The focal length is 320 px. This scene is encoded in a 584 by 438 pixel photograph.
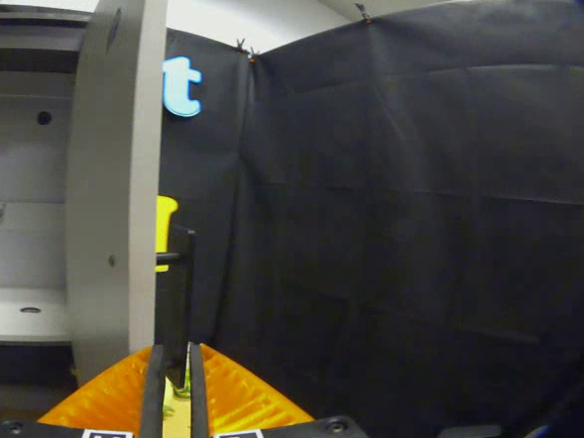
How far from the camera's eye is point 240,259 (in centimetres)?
130.3

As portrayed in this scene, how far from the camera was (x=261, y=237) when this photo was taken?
4.133ft

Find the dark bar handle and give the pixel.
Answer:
[180, 285]

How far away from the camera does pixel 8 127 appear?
1.606ft

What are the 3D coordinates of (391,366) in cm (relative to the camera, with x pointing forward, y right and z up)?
(84.8, 33.0, -48.3)

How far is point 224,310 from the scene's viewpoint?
1.32 metres

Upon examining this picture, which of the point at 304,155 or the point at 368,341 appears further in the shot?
the point at 304,155

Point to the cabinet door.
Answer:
[116, 166]

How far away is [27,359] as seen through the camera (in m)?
0.50

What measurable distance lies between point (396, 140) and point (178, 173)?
2.567ft

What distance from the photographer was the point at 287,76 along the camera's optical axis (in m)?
1.24

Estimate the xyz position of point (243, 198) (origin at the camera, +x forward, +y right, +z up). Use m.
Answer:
(1.336, -0.200, 0.096)

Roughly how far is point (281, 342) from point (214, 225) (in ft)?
1.95

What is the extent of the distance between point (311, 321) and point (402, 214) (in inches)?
19.38

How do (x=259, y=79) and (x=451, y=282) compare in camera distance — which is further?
(x=259, y=79)

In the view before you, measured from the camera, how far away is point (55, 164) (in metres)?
0.58

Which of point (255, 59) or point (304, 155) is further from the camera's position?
point (255, 59)

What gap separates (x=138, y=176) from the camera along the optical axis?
0.14 m

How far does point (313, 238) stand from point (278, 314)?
1.145 ft
